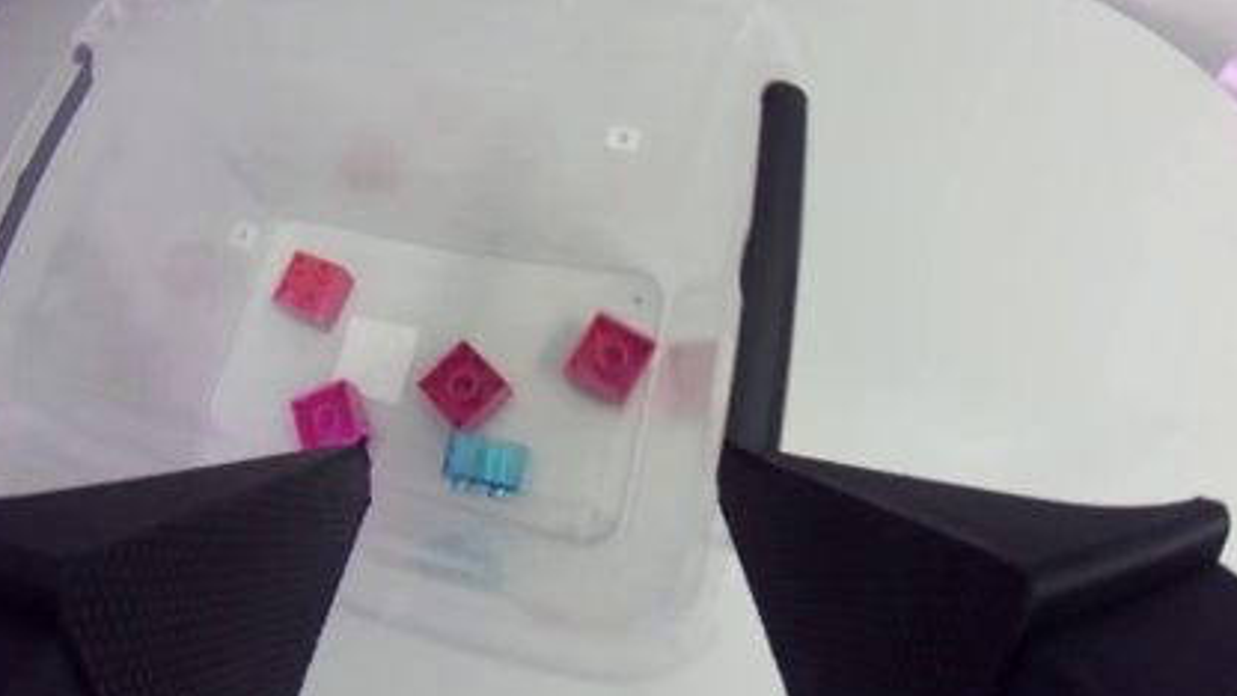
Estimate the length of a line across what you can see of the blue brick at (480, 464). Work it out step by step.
Physical size ≈ 3.5 cm
Edges: (444, 454), (527, 477)
Size in pixels = √((527 - 444)² + (477 - 454)²) = 86 px
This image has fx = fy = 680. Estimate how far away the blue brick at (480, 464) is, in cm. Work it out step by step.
Depth = focal length × physical size / size in pixels = 680 × 3.5 / 86 = 27.7 cm
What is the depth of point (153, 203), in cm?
40.1
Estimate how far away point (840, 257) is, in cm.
33.8
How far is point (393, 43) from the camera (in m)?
0.23
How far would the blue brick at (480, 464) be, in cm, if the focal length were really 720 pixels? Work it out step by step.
Depth = focal length × physical size / size in pixels = 720 × 3.5 / 86 = 29.3 cm
